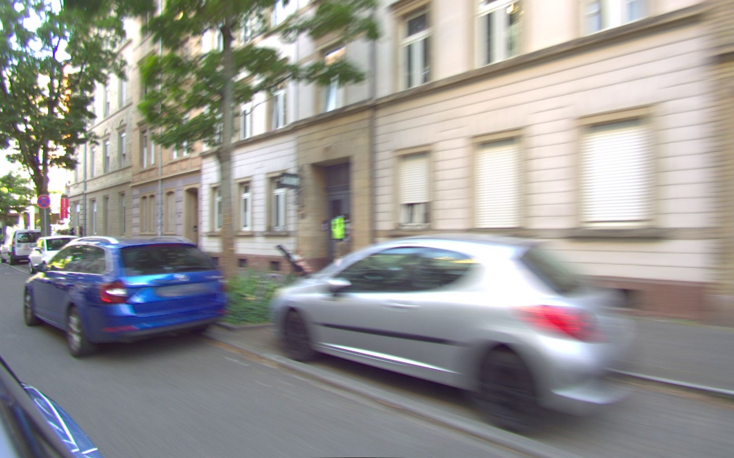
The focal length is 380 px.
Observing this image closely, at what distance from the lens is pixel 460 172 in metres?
8.41

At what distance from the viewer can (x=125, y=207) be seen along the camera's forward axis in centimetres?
2236

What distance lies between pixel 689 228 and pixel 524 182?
103 inches

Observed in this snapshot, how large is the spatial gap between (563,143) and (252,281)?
6434mm

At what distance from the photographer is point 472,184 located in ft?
26.9

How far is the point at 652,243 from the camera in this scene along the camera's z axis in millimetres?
6167

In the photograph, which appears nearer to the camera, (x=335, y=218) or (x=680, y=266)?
(x=680, y=266)

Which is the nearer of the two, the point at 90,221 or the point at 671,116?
the point at 671,116

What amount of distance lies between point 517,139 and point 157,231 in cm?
1757

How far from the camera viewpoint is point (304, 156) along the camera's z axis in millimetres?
11606

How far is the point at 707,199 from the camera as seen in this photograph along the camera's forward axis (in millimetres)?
5726

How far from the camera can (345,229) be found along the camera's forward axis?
34.5 ft

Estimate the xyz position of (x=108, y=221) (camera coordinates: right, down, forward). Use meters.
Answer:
(-16.21, -0.41, 24.49)

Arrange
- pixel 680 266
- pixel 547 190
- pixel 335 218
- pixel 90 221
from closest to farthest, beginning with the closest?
pixel 680 266, pixel 547 190, pixel 335 218, pixel 90 221

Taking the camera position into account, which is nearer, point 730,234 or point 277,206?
point 730,234

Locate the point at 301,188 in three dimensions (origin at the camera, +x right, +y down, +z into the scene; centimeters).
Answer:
(-184, -116, 1165)

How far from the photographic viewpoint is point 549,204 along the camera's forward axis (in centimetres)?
719

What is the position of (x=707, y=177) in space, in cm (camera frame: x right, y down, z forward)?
(521, -74, 574)

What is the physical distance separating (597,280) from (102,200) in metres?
29.5

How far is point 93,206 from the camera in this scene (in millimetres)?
27675

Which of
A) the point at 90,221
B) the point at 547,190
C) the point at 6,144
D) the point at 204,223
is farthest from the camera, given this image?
the point at 90,221

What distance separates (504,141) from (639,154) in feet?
7.64

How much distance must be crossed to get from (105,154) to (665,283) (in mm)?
29909
